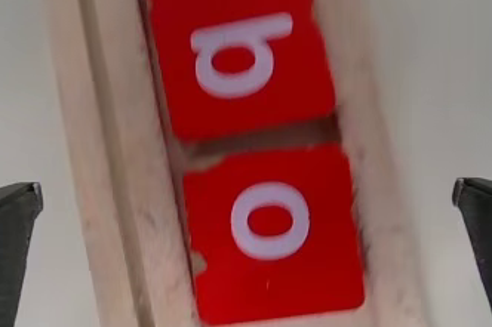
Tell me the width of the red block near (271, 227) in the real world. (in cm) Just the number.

3.2

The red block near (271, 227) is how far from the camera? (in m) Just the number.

0.113

